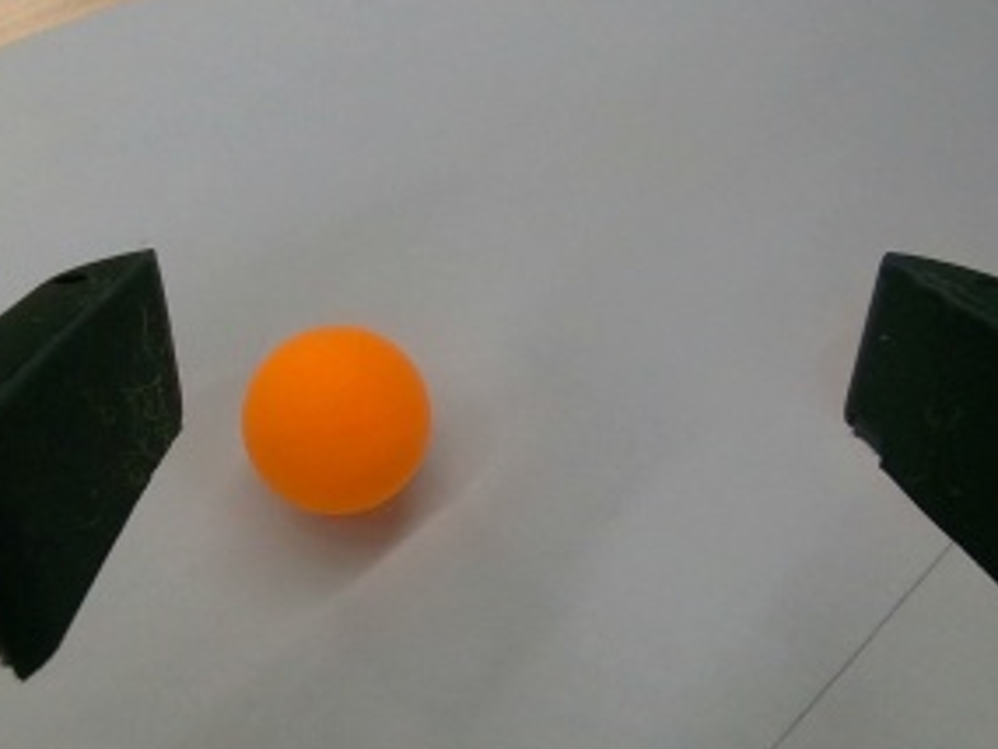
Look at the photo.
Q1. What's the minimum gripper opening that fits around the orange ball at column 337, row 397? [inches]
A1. 1.5 inches.

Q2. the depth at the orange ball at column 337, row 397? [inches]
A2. 5.9 inches.

